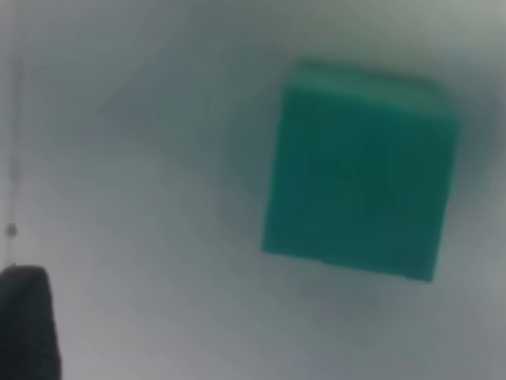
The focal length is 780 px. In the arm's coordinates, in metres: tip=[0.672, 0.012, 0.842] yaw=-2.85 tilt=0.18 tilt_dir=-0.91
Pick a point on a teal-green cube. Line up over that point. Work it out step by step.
Teal-green cube: pixel (358, 172)
Spot straight below the gripper: (361, 169)
Gap right in the image ≈ 0.000 m
Gap up in the image ≈ -0.001 m
Image right, in the arm's axes = (cos(yaw), sin(yaw)) = (cos(-2.85), sin(-2.85)) = (-0.958, -0.287)
Image up, in the arm's axes = (-sin(yaw), cos(yaw)) = (0.287, -0.958)
Move = gap right × image right + gap up × image up = 0.000 × (-0.958, -0.287) + (-0.001) × (0.287, -0.958) = (0.000, 0.001) m
Target = tip + move = (0.672, 0.012) + (0.000, 0.001) = (0.672, 0.013) m
Length of the move = √(0.000² + 0.001²) = 0.001 m
Lined up before the move (within 0.02 m)? 0.001 < 0.02, so yes
